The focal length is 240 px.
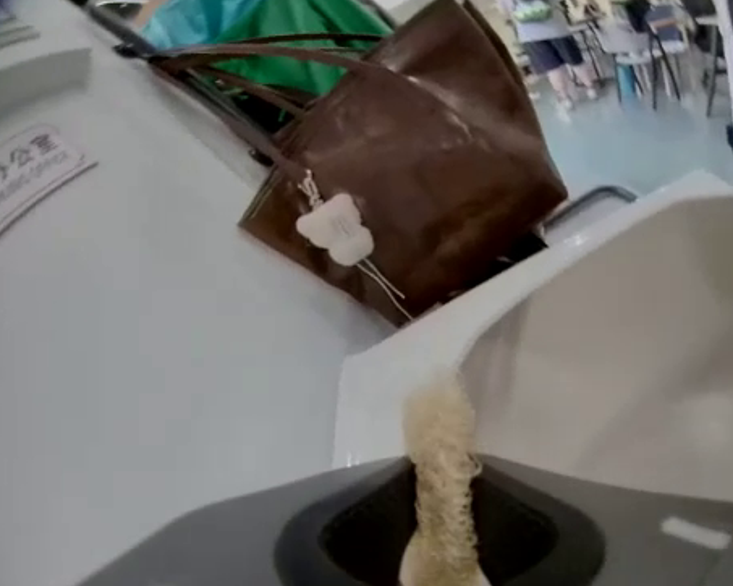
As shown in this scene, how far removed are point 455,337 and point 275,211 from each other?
26.0 cm

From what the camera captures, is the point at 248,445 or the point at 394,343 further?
the point at 394,343

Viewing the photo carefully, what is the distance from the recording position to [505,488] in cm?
5.1

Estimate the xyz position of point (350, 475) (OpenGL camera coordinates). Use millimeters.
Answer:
(-9, -66, -76)

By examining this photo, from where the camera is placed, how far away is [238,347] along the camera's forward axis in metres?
0.22

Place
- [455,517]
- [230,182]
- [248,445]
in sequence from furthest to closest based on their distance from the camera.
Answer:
[230,182] → [248,445] → [455,517]

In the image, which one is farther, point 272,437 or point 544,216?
point 544,216

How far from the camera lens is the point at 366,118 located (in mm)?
247

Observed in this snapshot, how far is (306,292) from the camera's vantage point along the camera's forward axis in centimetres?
32.3

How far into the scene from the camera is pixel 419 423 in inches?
3.37

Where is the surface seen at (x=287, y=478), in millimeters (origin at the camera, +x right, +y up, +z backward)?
(-75, -150, -171)

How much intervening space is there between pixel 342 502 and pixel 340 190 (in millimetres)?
291

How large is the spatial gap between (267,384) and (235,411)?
0.132ft

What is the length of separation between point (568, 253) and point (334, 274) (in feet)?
0.93

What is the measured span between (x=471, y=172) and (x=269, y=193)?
9.36 inches

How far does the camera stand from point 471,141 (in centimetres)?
23.2

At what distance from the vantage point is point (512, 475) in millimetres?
58

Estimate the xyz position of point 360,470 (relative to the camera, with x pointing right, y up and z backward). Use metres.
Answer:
(-0.006, -0.067, -0.079)

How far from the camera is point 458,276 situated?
315mm

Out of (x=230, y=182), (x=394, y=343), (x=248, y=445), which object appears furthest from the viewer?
(x=230, y=182)

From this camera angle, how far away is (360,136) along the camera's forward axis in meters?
0.26

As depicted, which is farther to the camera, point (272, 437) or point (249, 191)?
point (249, 191)

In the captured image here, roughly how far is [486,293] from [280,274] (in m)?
0.24
